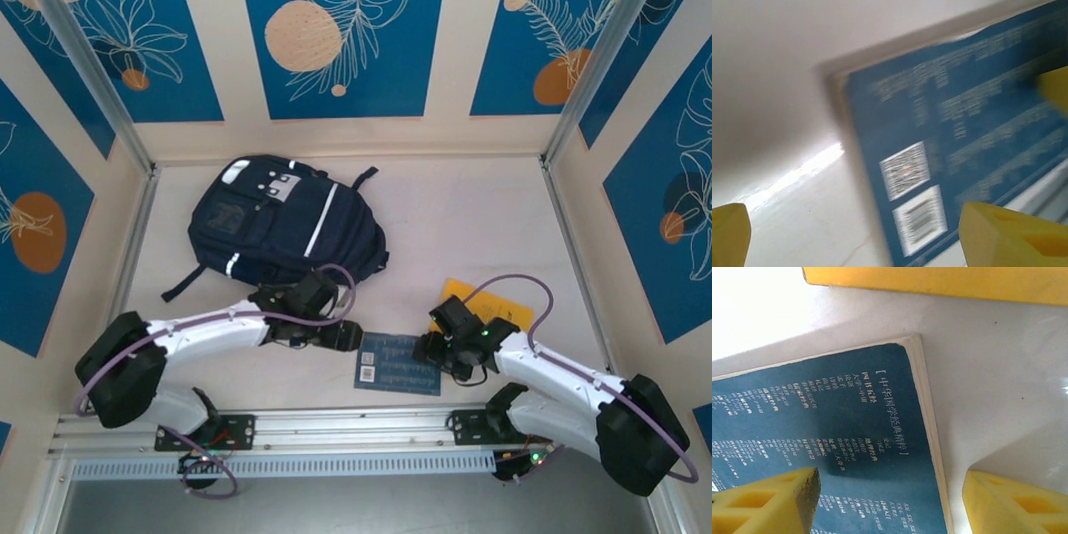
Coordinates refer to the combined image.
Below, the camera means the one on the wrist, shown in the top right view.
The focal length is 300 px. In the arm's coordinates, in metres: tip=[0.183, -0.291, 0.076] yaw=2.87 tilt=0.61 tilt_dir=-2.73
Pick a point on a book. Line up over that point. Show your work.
Book: at (970, 138)
Going straight down, the gripper lands at: (799, 173)
Gap right in the picture ~ 0.109 m
Gap up in the picture ~ 0.008 m
Picture right, in the arm's axes = (cos(yaw), sin(yaw)) = (cos(2.87), sin(2.87)) = (-0.963, 0.268)
Picture up, in the arm's axes = (-sin(yaw), cos(yaw)) = (-0.268, -0.963)
Move = gap right * picture right + gap up * picture up = 0.109 * (-0.963, 0.268) + 0.008 * (-0.268, -0.963) = (-0.107, 0.022) m
Target = tip + move = (0.183, -0.291) + (-0.107, 0.022) = (0.076, -0.269) m
Length of the move = sqrt((-0.107)**2 + 0.022**2) = 0.109 m
Already lined up (within 0.02 m)? 0.109 >= 0.02, so no
